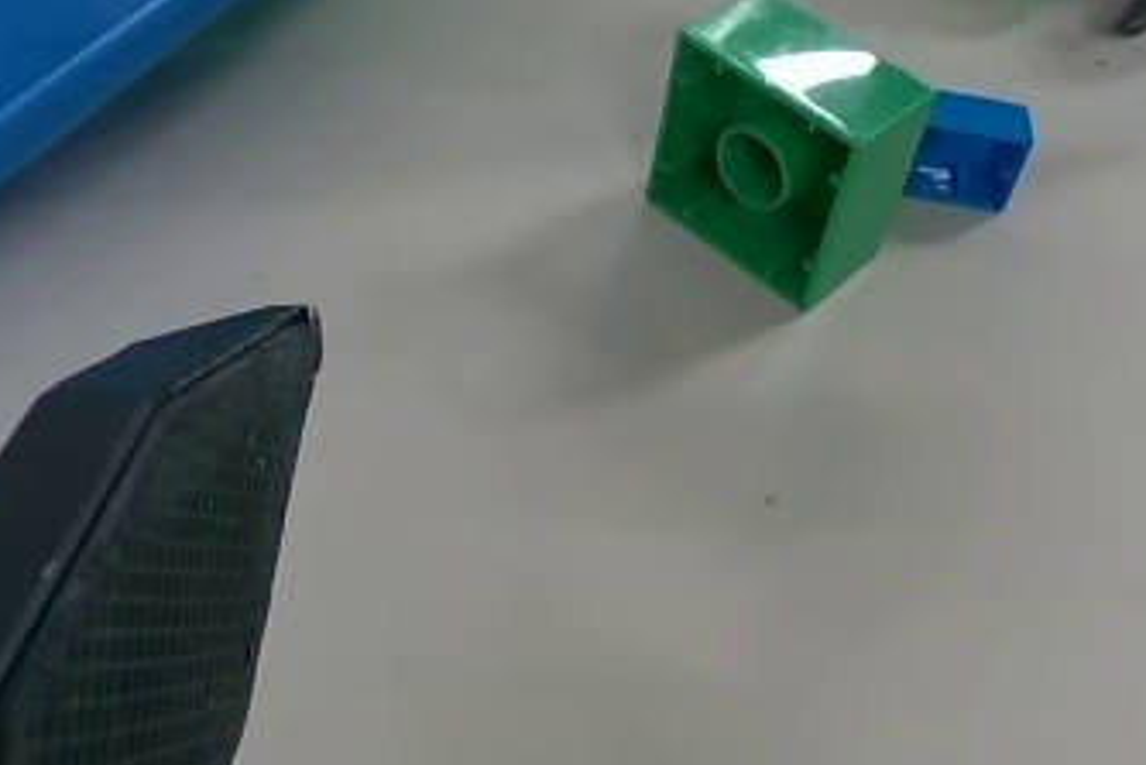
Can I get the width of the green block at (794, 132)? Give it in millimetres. I'd say 39 mm.
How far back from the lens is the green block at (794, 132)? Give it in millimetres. About 191 mm from the camera.
